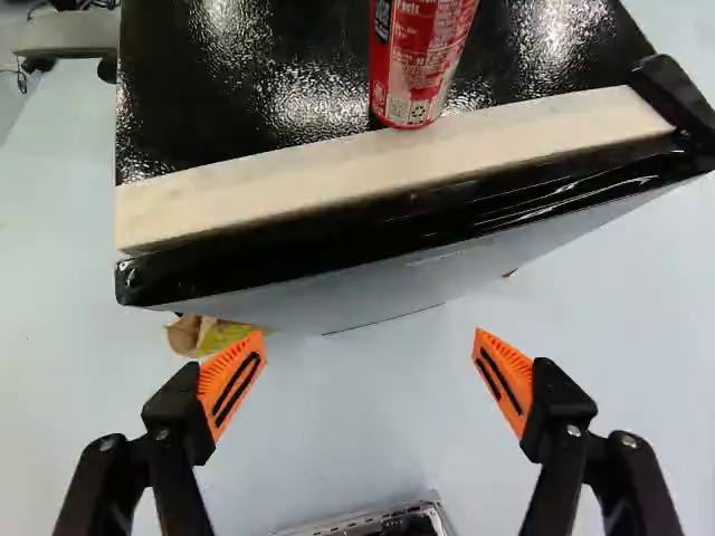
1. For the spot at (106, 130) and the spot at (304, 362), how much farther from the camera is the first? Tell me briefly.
Just about 20.7 cm.
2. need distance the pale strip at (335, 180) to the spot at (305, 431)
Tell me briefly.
Close to 90.5 cm.
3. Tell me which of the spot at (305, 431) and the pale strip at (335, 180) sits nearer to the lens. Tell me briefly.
The pale strip at (335, 180), it seems.
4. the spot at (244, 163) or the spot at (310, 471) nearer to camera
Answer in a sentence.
Pretty sure it's the spot at (244, 163).
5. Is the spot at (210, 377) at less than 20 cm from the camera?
Yep
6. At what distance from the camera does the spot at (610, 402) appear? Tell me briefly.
Close to 92.5 cm.
